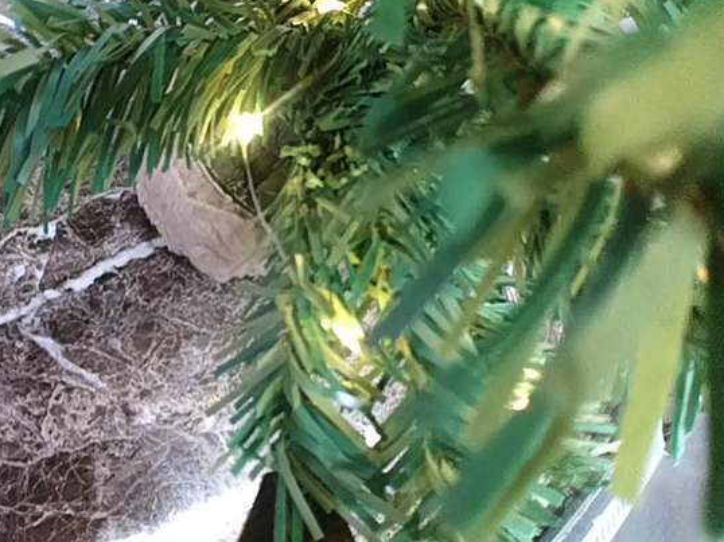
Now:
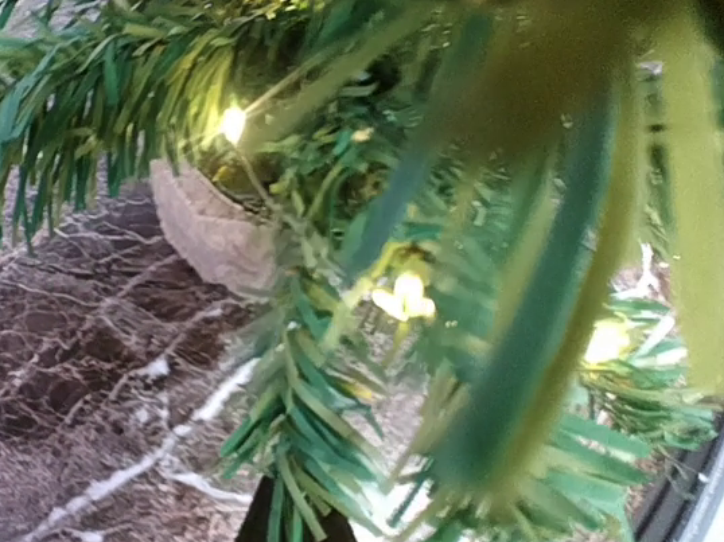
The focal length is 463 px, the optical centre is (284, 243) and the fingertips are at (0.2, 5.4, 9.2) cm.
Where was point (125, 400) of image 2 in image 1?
[9, 252]
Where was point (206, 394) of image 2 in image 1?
[83, 268]
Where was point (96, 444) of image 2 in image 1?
out of view
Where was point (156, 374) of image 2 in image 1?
[43, 236]
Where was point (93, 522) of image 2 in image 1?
out of view
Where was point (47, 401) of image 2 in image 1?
out of view
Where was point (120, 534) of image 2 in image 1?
out of view
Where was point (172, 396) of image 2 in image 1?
[52, 260]
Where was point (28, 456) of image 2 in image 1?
out of view
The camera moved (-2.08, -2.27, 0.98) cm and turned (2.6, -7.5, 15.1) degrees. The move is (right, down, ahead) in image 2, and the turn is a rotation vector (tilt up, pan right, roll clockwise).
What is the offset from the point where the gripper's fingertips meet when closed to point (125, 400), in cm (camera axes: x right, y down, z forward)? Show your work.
Match in image 1: (9, 252)
Lens distortion: significant, but it mostly cancels in the depth
Corrected for the turn = (9, 252) rotated by (-2.6, 7.5, -15.1) degrees = (97, 331)
Disparity in y = 331 − 400 = -69 px
Pixels from centre = 331 − 243 = 88 px
Depth = (focal length × move down − pixels from centre × move ahead) ÷ disparity = (463 × (-2.27) − 88 × 0.98) ÷ (-69) = (-1051.01 − 86.24) ÷ (-69) = -1137.25 ÷ (-69) = 16.5 cm
Right of the camera ≈ -6.1 cm
Down from the camera ≈ 6.1 cm
From the fingertips = (right, down, depth) − fingertips = (-6.1, 6.1, 16.5) − (0.2, 5.4, 9.2) = (-6.3, 0.7, 7.3) cm
Between the fingers? no
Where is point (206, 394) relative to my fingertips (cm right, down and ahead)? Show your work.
Match in image 1: (83, 268)
Lens distortion: small
Corrected for the turn = (83, 268) rotated by (-2.6, 7.5, -15.1) degrees = (165, 329)
Disparity in y = 329 − 394 = -65 px
Pixels from centre = 329 − 243 = 86 px
Depth = (focal length × move down − pixels from centre × move ahead) ÷ disparity = (463 × (-2.27) − 86 × 0.98) ÷ (-65) = (-1051.01 − 84.28) ÷ (-65) = -1135.29 ÷ (-65) = 17.5 cm
Right of the camera ≈ -3.1 cm
Down from the camera ≈ 5.9 cm
From the fingertips = (right, down, depth) − fingertips = (-3.1, 5.9, 17.5) − (0.2, 5.4, 9.2) = (-3.3, 0.5, 8.3) cm
Between the fingers? no
